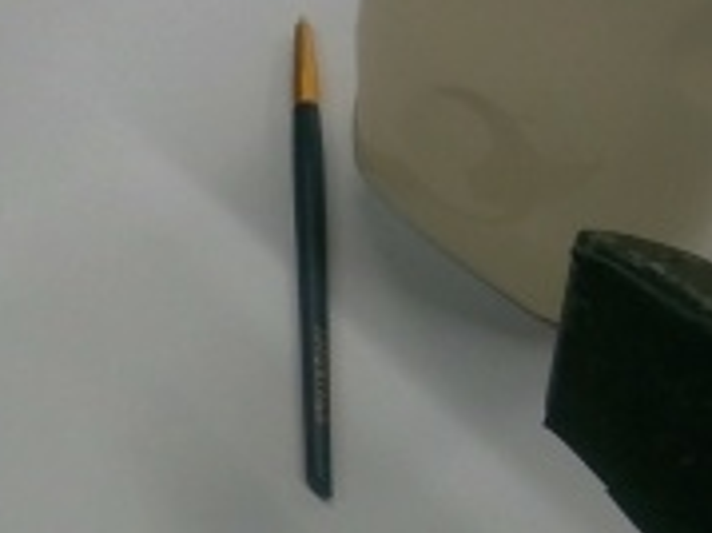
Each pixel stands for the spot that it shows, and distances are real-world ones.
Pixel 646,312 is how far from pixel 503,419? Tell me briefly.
From pixel 503,419 to pixel 646,312 it is 103mm.
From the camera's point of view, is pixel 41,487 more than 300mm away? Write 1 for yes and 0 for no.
0
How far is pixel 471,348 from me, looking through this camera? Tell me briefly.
The camera is separated from pixel 471,348 by 202mm.
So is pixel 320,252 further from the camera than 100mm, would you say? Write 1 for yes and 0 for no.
1
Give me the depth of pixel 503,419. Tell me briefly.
Looking through the camera, pixel 503,419 is about 192mm away.
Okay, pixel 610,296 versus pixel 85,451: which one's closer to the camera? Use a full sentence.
Between pixel 610,296 and pixel 85,451, the one that comes first in depth is pixel 610,296.
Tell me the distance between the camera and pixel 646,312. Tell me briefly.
Looking through the camera, pixel 646,312 is about 93mm away.
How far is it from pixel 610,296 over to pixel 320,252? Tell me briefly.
Taking depth into account, pixel 610,296 and pixel 320,252 are 123mm apart.
